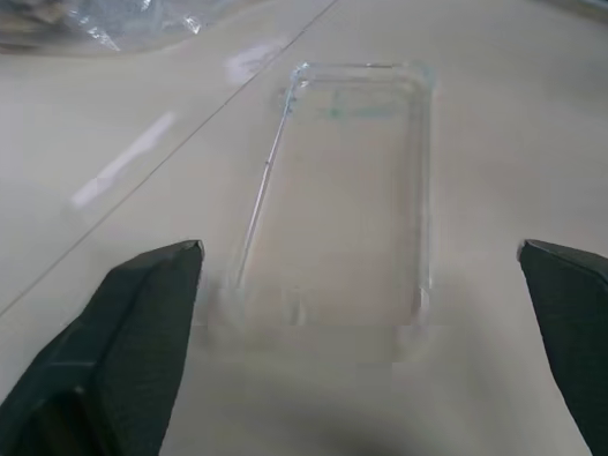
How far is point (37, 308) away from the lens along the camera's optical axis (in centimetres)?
13.7

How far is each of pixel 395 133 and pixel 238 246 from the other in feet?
0.248

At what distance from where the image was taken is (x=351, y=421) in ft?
0.350

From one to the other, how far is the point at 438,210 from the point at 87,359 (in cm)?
11.6

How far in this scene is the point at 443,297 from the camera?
126mm

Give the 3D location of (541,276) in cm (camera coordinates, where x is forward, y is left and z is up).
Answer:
(8.8, -4.7, -1.0)

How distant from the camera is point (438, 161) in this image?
163 millimetres

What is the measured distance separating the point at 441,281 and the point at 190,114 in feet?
0.409

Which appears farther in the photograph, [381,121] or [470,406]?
[381,121]

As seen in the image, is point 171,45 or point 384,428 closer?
point 384,428

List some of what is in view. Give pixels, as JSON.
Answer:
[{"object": "clear plastic phone case", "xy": [343, 194]}, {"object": "beige table", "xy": [549, 152]}, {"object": "crinkly clear bag", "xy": [89, 4]}]

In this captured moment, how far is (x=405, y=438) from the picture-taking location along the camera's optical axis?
4.04 inches

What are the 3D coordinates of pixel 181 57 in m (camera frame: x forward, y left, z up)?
(0.223, 0.059, 0.083)

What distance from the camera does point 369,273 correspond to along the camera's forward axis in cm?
13.4

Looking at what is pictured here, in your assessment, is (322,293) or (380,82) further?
(380,82)

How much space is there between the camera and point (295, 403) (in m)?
0.109

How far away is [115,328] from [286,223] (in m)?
0.090

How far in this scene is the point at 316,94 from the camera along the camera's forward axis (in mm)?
194
